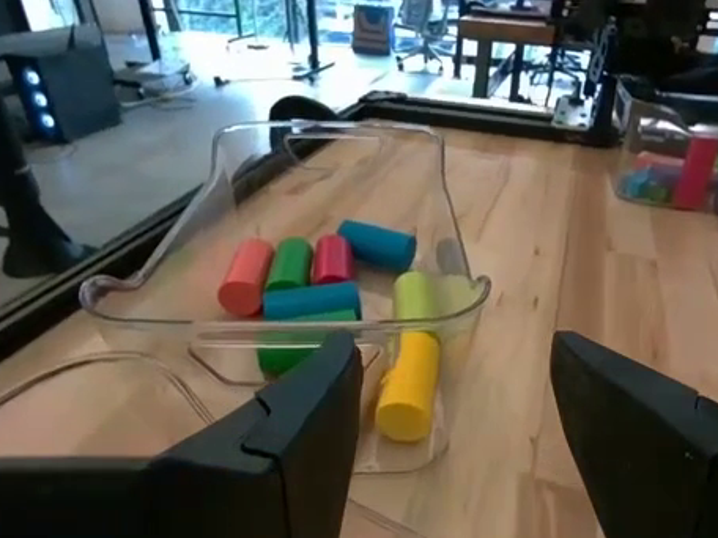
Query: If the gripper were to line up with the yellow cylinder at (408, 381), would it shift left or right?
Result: left
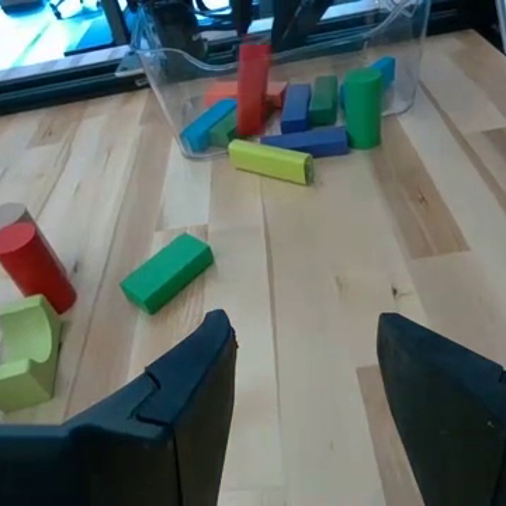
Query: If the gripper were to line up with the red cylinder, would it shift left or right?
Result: left
